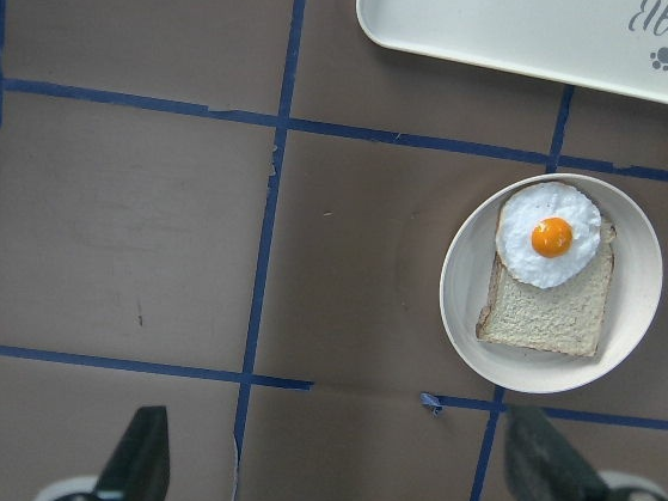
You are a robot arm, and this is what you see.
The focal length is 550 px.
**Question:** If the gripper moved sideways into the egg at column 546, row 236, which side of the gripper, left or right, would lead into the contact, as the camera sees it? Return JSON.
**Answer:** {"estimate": "right"}

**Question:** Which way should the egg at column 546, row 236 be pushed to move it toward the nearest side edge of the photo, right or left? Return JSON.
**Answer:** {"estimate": "right"}

